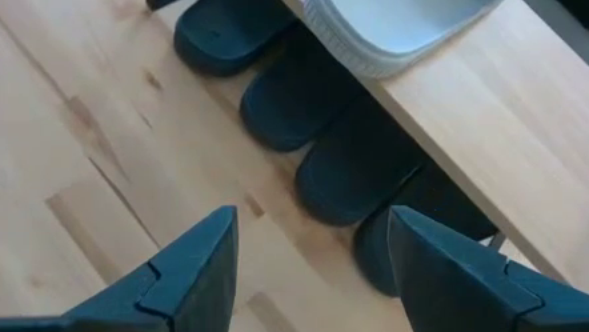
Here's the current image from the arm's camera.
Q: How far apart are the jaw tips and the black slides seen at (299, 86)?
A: 307 millimetres
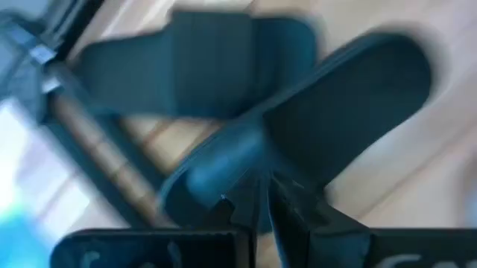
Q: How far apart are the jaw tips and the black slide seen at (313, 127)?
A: 89 millimetres
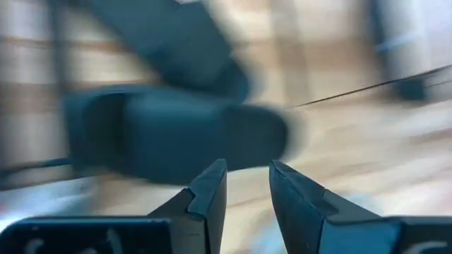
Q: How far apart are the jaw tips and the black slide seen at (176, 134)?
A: 135 millimetres
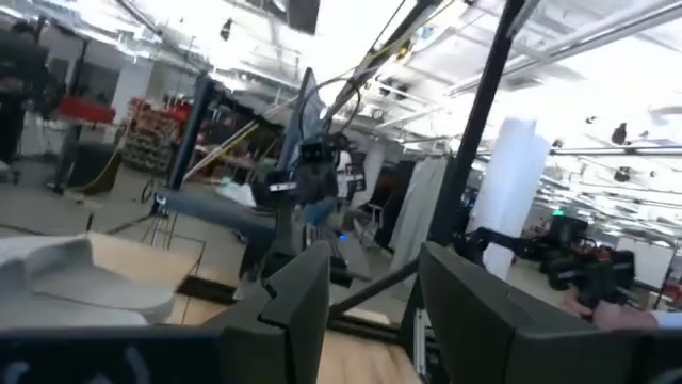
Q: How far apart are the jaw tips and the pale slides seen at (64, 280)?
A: 424 millimetres
